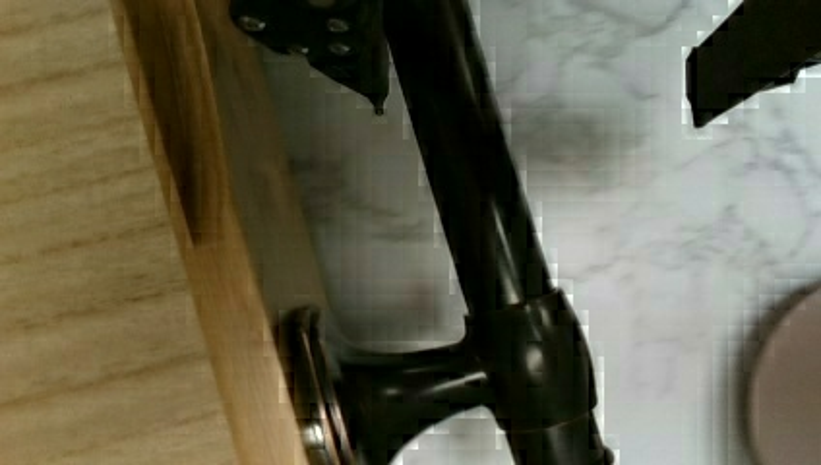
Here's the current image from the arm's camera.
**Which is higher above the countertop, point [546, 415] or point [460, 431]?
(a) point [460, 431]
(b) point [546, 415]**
(b)

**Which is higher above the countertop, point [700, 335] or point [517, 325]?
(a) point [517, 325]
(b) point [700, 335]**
(a)

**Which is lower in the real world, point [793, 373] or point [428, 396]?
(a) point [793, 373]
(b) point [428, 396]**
(a)

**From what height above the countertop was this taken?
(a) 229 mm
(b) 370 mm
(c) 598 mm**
(a)

